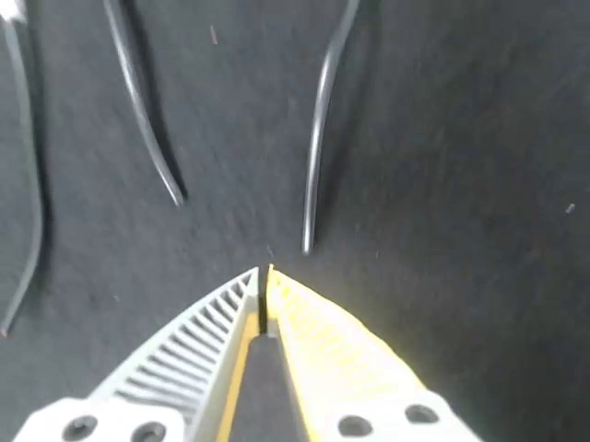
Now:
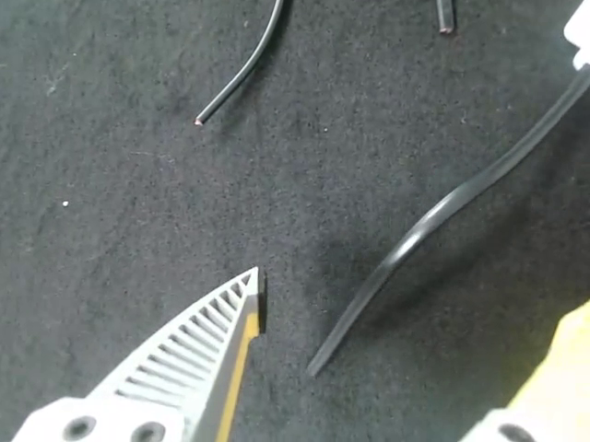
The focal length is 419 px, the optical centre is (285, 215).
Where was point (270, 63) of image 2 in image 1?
[50, 254]
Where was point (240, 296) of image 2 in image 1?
on the gripper
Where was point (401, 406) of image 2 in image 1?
out of view
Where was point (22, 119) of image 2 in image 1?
out of view
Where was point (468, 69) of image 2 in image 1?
[206, 224]
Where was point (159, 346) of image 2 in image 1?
on the gripper
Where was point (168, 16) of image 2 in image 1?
out of view
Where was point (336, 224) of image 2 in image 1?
hidden
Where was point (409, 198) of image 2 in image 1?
hidden
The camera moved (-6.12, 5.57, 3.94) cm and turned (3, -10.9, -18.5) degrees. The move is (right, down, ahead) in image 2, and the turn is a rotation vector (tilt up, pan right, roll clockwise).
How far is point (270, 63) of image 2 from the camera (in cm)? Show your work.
In image 1: (50, 254)
Lens distortion: small
Without the rotation = (50, 254) rotated by (-3, 10.9, 18.5) degrees = (141, 213)
Parallax in y = 213 − 63 = 150 px
Pixels from centre = 213 − 215 = -2 px
Depth = (focal length × move down − pixels from centre × move ahead) ÷ parallax = (419 × 5.57 − (-2) × 3.94) ÷ 150 = (2333.83 − (-7.88)) ÷ 150 = 2341.71 ÷ 150 = 15.6 cm
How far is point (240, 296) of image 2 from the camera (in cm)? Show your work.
In image 1: it moves with the camera, so can't triangulate
Depth ≈ 11.4 cm
